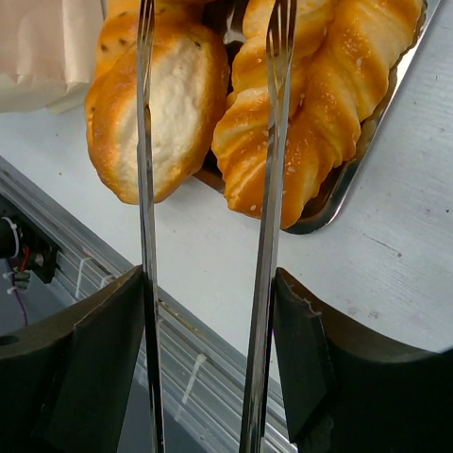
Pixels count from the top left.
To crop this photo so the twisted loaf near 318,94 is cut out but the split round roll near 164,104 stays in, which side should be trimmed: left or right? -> right
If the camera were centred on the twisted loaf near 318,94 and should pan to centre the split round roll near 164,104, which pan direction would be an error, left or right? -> right
